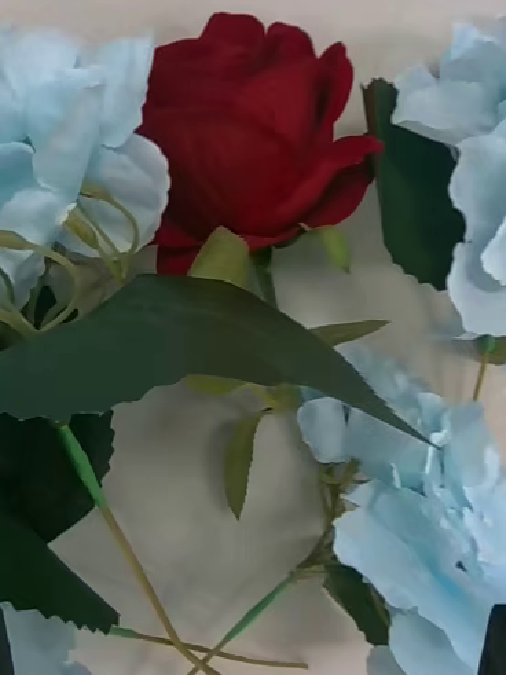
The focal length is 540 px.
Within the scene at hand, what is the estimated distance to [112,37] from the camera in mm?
186

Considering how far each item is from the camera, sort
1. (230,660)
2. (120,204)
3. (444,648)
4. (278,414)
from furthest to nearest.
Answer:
(230,660), (278,414), (444,648), (120,204)

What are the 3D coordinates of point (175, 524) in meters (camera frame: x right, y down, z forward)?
(-0.036, 0.088, 0.250)

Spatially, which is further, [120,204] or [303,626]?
[303,626]

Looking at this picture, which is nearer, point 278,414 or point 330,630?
point 278,414

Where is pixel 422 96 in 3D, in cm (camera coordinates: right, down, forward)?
(5.9, -8.4, 18.9)

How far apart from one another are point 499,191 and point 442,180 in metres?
0.024

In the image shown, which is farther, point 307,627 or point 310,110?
point 307,627

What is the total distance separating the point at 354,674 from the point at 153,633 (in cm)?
15.3

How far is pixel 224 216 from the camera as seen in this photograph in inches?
6.08

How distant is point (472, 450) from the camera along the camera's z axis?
0.198 metres

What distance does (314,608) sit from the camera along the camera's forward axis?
0.304m

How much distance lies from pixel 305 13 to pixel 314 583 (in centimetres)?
27.8

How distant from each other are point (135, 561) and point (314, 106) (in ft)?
0.675

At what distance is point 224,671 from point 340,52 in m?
0.300

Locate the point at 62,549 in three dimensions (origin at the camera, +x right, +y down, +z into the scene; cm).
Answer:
(-8.3, 9.2, 23.0)

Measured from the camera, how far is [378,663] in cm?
19.4

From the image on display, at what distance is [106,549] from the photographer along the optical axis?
0.238 m

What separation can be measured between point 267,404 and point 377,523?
0.082 m

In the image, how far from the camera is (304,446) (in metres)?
0.268

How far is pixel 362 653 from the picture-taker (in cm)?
33.4

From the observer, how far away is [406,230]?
0.603ft

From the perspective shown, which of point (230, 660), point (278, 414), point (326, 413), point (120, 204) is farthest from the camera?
point (230, 660)
